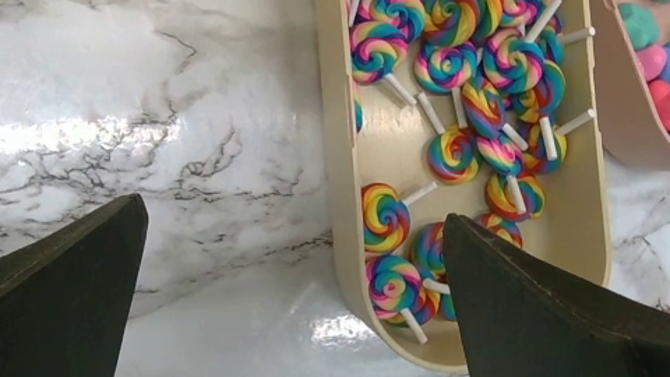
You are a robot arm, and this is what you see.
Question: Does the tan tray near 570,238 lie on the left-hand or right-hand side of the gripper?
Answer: right

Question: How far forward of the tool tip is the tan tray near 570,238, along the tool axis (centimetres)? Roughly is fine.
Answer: 4 cm

